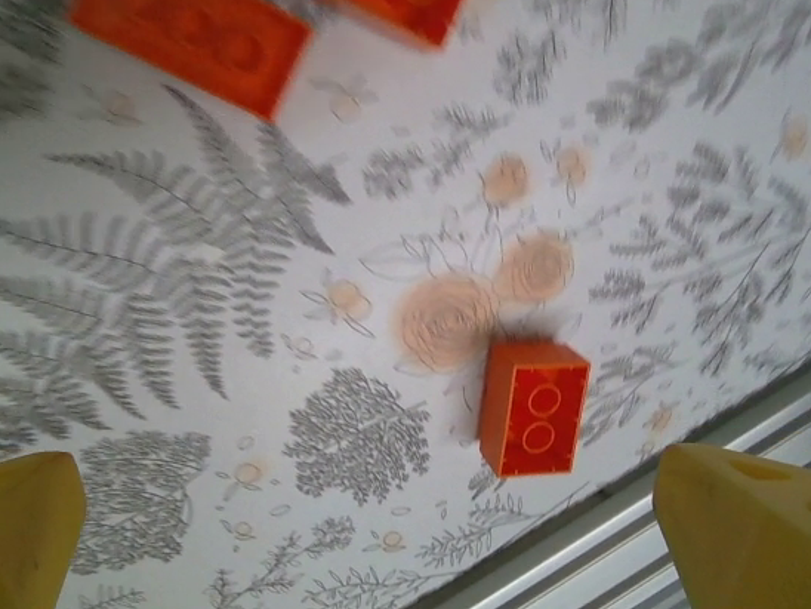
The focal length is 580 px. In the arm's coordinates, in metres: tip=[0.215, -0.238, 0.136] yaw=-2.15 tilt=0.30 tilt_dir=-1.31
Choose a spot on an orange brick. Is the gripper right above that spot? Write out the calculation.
Orange brick: at (153, 3)
Where the gripper would land: (296, 284)
Error right in the picture ≈ -0.039 m
Error up in the picture ≈ 0.091 m
Picture right, in the arm's axes = (cos(yaw), sin(yaw)) = (cos(-2.15), sin(-2.15)) = (-0.547, -0.837)
Picture up, in the arm's axes = (-sin(yaw), cos(yaw)) = (0.837, -0.547)
Move = error right × picture right + error up × picture up = -0.039 × (-0.547, -0.837) + 0.091 × (0.837, -0.547) = (0.098, -0.017) m
Target = tip + move = (0.215, -0.238) + (0.098, -0.017) = (0.313, -0.255) m
Distance to move = √(0.098² + (-0.017)²) = 0.099 m
Lined up (within 0.02 m)? 0.099 ≥ 0.02, so no
